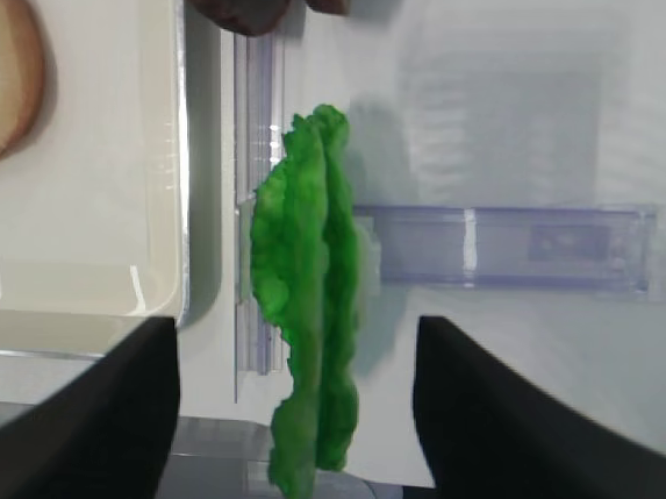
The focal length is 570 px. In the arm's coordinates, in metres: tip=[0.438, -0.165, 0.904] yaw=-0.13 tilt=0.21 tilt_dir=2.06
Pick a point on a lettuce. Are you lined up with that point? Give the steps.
Lettuce: at (312, 326)
Spot straight below the gripper: (296, 349)
Error right in the image ≈ 0.003 m
Error up in the image ≈ 0.004 m
Image right, in the arm's axes = (cos(yaw), sin(yaw)) = (cos(-0.13), sin(-0.13)) = (0.992, -0.130)
Image up, in the arm's axes = (-sin(yaw), cos(yaw)) = (0.130, 0.992)
Move = error right × image right + error up × image up = 0.003 × (0.992, -0.130) + 0.004 × (0.130, 0.992) = (0.003, 0.004) m
New position = tip + move = (0.438, -0.165) + (0.003, 0.004) = (0.441, -0.161) m
Distance to move = √(0.003² + 0.004²) = 0.005 m
Lined up (within 0.02 m)? 0.005 < 0.02, so yes
